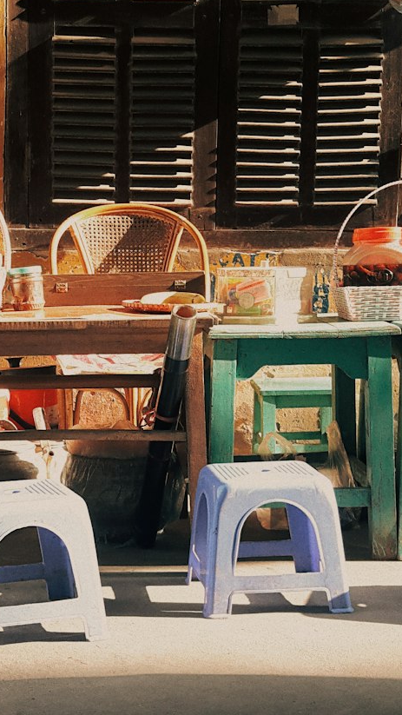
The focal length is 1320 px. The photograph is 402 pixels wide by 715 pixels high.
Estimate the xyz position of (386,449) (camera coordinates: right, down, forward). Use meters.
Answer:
(0.67, 0.33, 4.81)

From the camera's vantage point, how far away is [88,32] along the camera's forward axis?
6.62 meters

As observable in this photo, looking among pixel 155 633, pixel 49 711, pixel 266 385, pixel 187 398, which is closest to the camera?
pixel 49 711

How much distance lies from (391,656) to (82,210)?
10.7 ft

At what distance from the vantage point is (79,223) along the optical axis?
6.11 meters

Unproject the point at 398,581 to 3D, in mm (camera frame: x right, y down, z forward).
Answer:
(674, 768, 4530)

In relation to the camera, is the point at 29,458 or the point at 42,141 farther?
the point at 42,141

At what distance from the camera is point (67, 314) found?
474cm

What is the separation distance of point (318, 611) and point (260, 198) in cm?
306

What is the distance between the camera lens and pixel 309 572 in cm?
426

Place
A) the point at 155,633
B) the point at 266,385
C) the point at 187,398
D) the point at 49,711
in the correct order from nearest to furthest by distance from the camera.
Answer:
1. the point at 49,711
2. the point at 155,633
3. the point at 187,398
4. the point at 266,385

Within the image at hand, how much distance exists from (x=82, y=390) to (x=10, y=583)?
1.66m

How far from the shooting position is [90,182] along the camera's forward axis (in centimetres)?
666

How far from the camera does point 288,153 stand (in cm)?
675

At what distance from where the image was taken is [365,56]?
6.76 meters

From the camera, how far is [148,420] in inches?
227

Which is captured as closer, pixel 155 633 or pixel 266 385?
pixel 155 633

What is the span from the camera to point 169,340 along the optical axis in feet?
14.6

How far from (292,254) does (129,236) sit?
0.99 m

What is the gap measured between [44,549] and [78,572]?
1.27 feet

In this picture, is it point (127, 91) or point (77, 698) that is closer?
point (77, 698)

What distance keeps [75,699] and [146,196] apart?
3.83 meters

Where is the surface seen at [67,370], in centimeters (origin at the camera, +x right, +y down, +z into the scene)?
(-54, 5, 532)
